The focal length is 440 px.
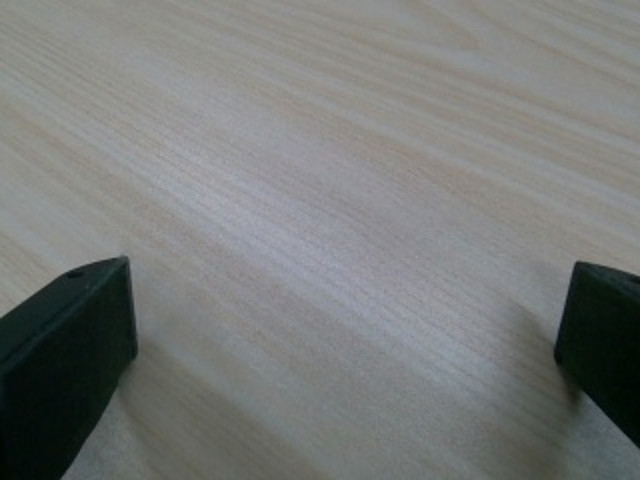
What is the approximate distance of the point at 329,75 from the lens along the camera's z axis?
137 millimetres

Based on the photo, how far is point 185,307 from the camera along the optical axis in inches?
4.06

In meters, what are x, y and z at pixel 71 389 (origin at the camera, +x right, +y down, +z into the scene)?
(-0.036, 0.022, 0.061)

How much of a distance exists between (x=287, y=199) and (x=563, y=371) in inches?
3.06

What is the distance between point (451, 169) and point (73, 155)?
0.352ft

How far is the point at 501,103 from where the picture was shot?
0.135m

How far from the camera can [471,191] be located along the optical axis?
120mm

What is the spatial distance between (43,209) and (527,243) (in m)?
0.128

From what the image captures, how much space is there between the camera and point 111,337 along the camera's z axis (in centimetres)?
7.4

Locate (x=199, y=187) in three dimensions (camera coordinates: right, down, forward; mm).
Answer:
(-33, -15, 118)

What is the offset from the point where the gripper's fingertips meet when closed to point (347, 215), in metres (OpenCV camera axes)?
(0.003, -0.013, 0.003)

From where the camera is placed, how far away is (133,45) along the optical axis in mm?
141

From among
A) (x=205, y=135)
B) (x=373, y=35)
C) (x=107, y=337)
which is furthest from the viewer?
(x=373, y=35)

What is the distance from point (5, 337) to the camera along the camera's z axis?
2.11 inches

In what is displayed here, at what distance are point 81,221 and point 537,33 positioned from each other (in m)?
0.155

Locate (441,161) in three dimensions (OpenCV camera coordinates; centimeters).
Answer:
(3.4, -2.2, 12.4)

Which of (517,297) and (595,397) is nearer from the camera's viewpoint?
(595,397)

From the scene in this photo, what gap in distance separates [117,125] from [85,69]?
27 millimetres

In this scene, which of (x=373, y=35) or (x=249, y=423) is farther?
(x=373, y=35)

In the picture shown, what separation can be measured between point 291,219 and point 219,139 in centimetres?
3.4

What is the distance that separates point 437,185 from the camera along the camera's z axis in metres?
0.121

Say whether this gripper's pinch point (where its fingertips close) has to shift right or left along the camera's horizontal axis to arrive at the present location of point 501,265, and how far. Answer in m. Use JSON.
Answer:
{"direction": "right", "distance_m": 0.042}

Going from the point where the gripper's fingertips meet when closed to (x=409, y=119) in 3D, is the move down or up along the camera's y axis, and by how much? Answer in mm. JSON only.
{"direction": "up", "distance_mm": 43}

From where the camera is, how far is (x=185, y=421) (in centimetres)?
9.2

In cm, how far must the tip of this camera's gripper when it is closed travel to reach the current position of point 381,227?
1.6

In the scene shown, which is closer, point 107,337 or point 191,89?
point 107,337

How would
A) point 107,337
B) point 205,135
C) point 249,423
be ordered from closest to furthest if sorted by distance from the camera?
point 107,337
point 249,423
point 205,135
